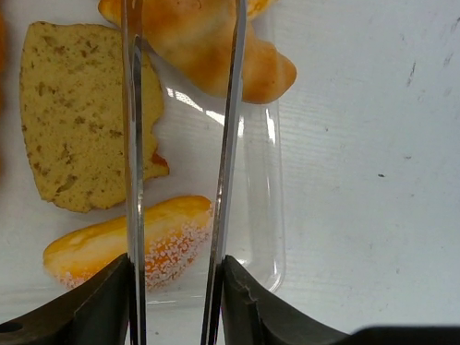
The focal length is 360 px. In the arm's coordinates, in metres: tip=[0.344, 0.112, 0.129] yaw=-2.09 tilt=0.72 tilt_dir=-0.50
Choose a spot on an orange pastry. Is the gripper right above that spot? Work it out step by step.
Orange pastry: pixel (177, 223)
Going straight down, the gripper lands at: (181, 236)
Error right in the image ≈ -0.003 m
Error up in the image ≈ 0.007 m
Image right, in the arm's axes = (cos(yaw), sin(yaw)) = (cos(-2.09), sin(-2.09)) = (-0.496, -0.868)
Image up, in the arm's axes = (-sin(yaw), cos(yaw)) = (0.868, -0.496)
Move = error right × image right + error up × image up = -0.003 × (-0.496, -0.868) + 0.007 × (0.868, -0.496) = (0.008, -0.001) m
Target = tip + move = (0.344, 0.112) + (0.008, -0.001) = (0.352, 0.111) m
Length of the move = √(0.008² + (-0.001)²) = 0.008 m
Lined up (within 0.02 m)? 0.008 < 0.02, so yes
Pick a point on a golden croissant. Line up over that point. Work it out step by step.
Golden croissant: pixel (187, 29)
Going straight down, the gripper lands at: (181, 236)
Error right in the image ≈ 0.002 m
Error up in the image ≈ 0.100 m
Image right, in the arm's axes = (cos(yaw), sin(yaw)) = (cos(-2.09), sin(-2.09)) = (-0.496, -0.868)
Image up, in the arm's axes = (-sin(yaw), cos(yaw)) = (0.868, -0.496)
Move = error right × image right + error up × image up = 0.002 × (-0.496, -0.868) + 0.100 × (0.868, -0.496) = (0.086, -0.051) m
Target = tip + move = (0.344, 0.112) + (0.086, -0.051) = (0.430, 0.061) m
Length of the move = √(0.086² + (-0.051)²) = 0.100 m
Lined up to begin with (within 0.02 m)? 0.100 ≥ 0.02, so no
